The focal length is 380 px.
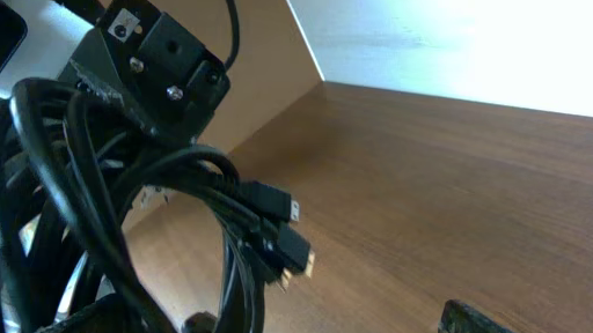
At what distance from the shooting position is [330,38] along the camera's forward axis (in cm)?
103.1

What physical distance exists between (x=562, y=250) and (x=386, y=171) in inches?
12.56

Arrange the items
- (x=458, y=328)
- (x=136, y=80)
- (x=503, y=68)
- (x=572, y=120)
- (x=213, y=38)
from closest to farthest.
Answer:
(x=458, y=328) < (x=136, y=80) < (x=572, y=120) < (x=503, y=68) < (x=213, y=38)

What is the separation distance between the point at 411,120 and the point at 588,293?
479 mm

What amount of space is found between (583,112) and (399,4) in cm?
39.2

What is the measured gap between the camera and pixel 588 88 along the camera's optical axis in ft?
1.992

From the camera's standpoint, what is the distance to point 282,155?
0.946m

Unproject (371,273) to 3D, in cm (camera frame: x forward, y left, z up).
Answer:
(56.6, -11.3, -16.2)

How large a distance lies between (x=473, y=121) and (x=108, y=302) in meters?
0.774

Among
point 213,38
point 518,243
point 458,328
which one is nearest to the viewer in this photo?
point 458,328

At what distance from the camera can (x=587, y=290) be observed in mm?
430

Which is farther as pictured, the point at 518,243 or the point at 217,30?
the point at 217,30

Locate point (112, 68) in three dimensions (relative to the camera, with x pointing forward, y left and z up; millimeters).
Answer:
(155, 77, 41)

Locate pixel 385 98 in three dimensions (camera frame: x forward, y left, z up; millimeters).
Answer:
(950, -220, 168)

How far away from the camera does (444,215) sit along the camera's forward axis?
1.956 feet

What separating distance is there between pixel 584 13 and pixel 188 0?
2.600ft

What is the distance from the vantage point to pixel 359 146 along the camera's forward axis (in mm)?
839

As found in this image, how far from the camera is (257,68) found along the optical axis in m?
1.062

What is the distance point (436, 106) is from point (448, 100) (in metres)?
0.031

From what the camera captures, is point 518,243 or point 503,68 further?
point 503,68

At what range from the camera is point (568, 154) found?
0.590 meters

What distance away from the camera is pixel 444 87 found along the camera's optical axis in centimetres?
83.5

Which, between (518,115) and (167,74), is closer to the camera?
(167,74)
